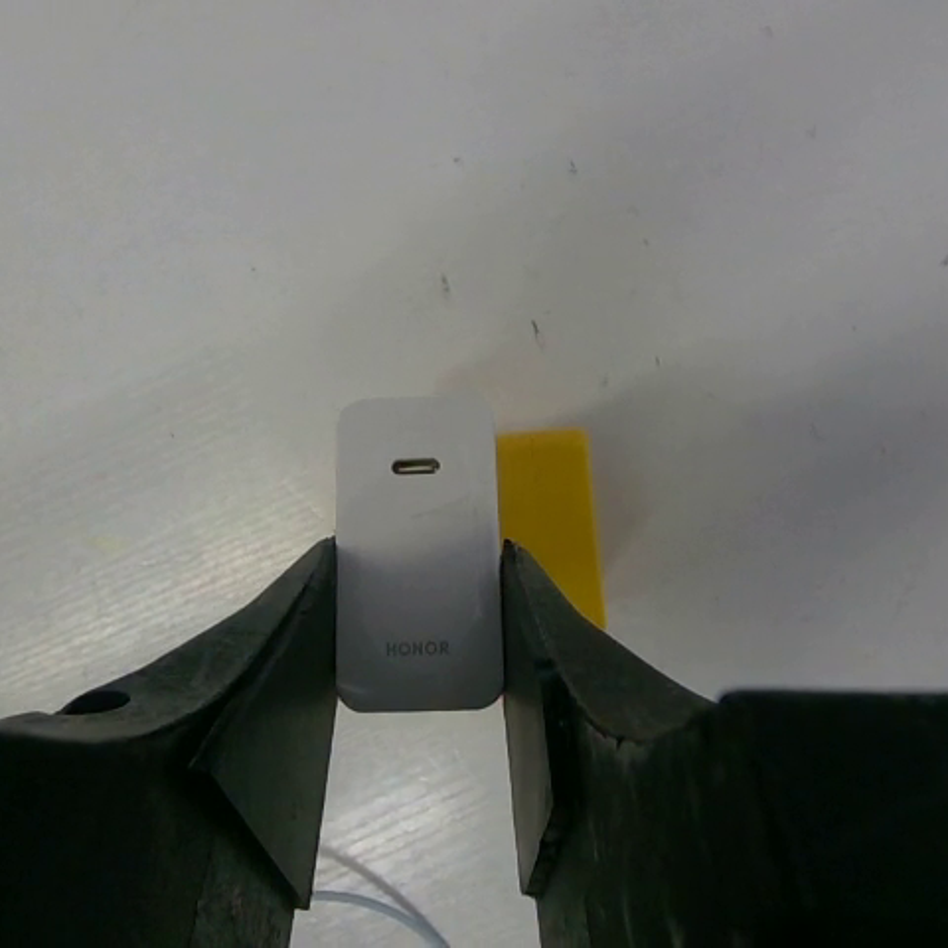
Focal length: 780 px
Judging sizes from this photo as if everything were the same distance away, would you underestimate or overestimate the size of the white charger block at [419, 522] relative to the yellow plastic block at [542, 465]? overestimate
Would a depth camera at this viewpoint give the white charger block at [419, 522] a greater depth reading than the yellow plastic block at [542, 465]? no
